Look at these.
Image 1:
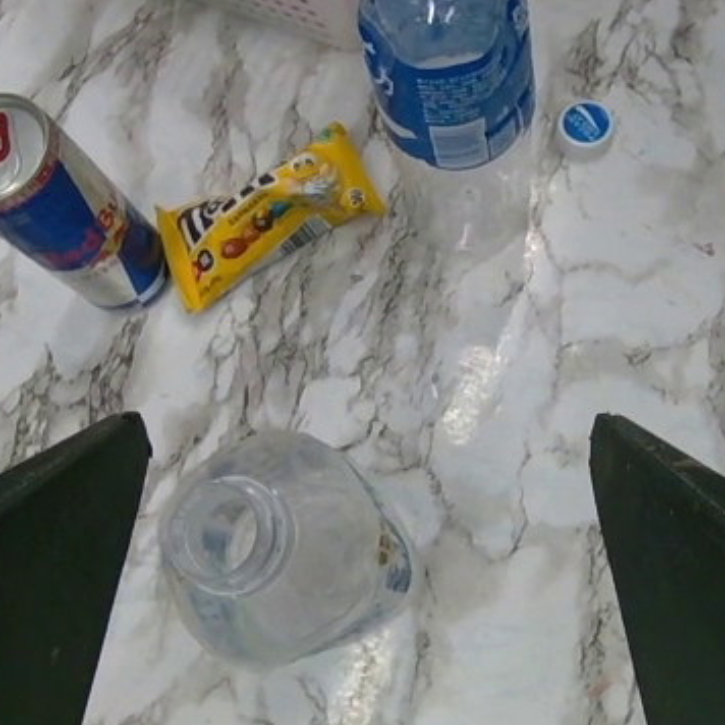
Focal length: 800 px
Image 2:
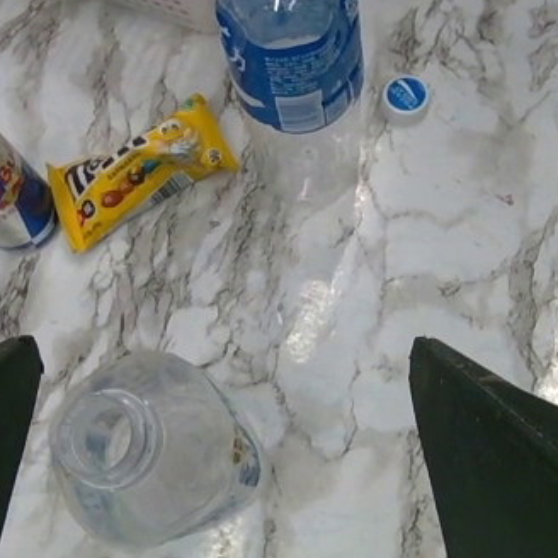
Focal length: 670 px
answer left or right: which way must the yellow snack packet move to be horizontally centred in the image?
Right.
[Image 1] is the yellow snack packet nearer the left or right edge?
Left.
